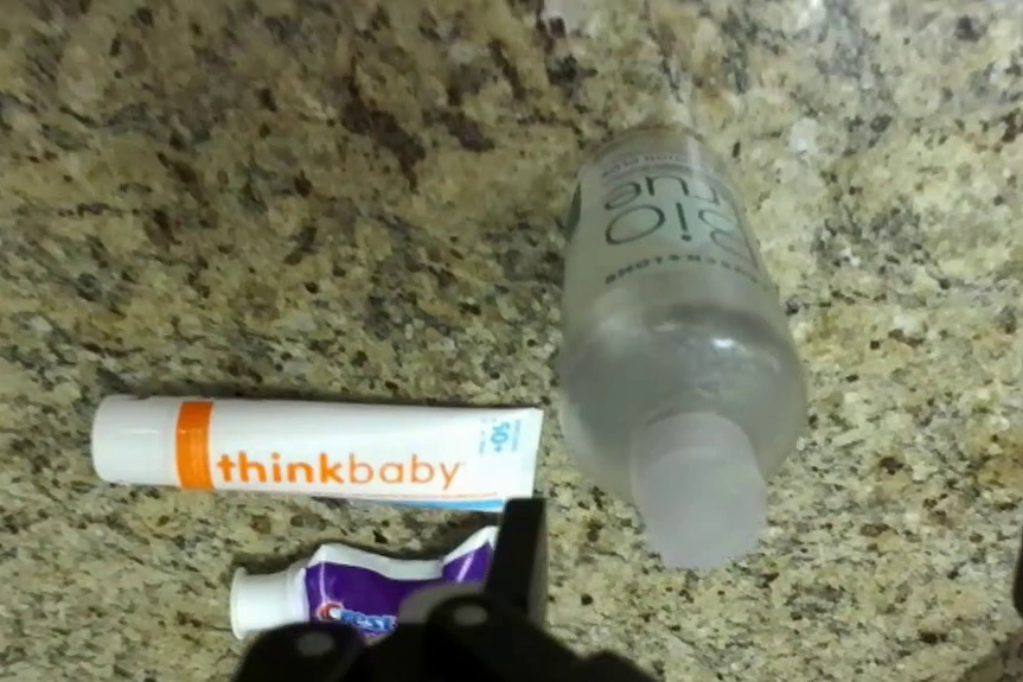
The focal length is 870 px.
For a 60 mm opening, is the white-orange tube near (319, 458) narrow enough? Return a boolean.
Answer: true
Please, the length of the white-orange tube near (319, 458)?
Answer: 161 mm
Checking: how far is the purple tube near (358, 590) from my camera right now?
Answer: 378 mm
